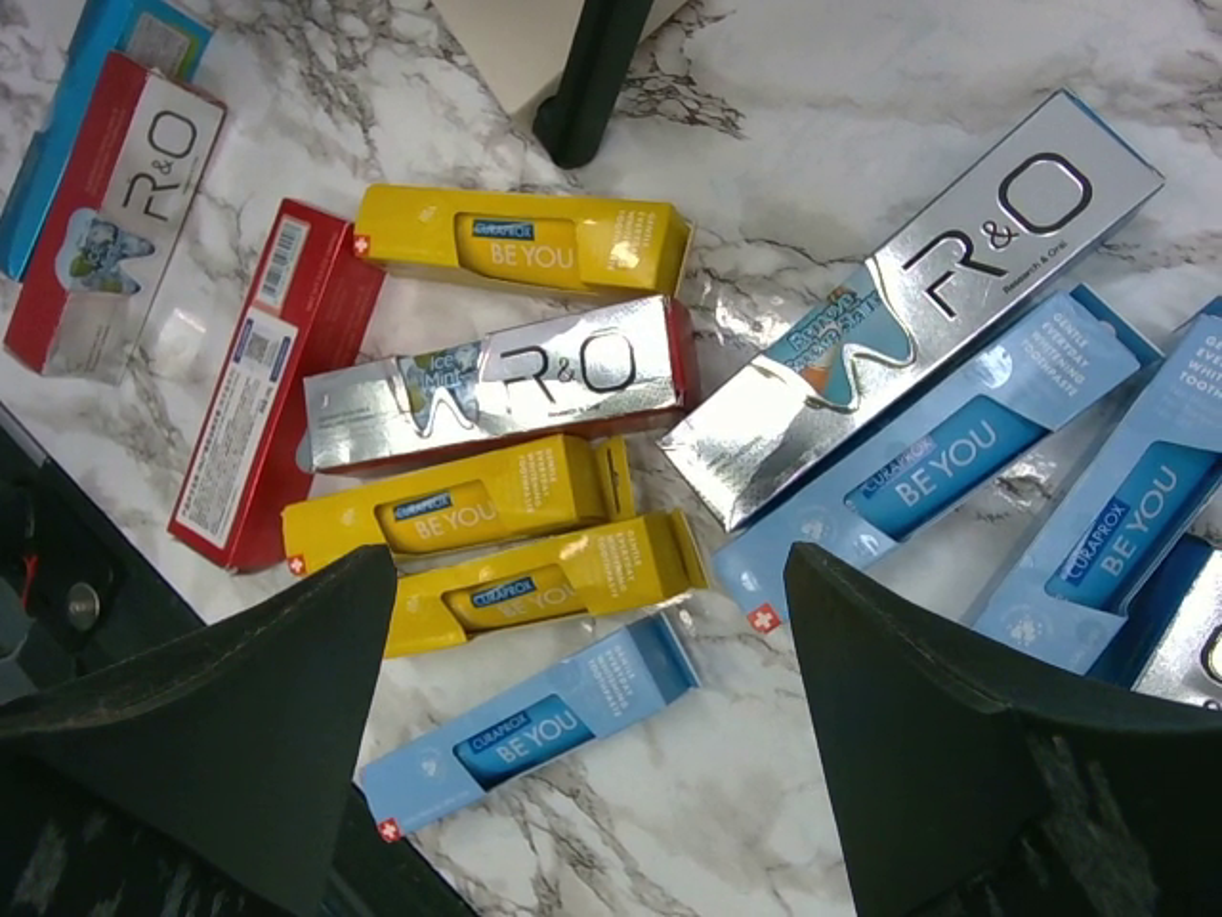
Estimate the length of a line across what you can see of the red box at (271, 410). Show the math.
Real span ≈ 18.3 cm
Edge pixels: (218, 562), (339, 220)
Span in pixels = √((339 − 218)² + (562 − 220)²) = 363 px
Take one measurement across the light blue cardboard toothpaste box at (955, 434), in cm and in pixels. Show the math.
Real span ≈ 16.7 cm
Edge pixels: (733, 597), (1117, 317)
Span in pixels = √((1117 − 733)² + (597 − 317)²) = 475 px
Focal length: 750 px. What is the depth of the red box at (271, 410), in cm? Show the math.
Depth = focal length × real span / span in pixels = 750 × 18.3 / 363 = 37.8 cm
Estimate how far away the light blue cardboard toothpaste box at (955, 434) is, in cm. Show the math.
Depth = focal length × real span / span in pixels = 750 × 16.7 / 475 = 26.4 cm
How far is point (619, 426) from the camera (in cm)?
32.4
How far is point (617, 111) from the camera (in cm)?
35.1
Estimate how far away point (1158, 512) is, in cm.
25.0
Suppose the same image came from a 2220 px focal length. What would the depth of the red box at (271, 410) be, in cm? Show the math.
Depth = focal length × real span / span in pixels = 2220 × 18.3 / 363 = 111.9 cm
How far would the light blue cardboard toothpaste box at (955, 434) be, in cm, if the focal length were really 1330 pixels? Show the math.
Depth = focal length × real span / span in pixels = 1330 × 16.7 / 475 = 46.8 cm
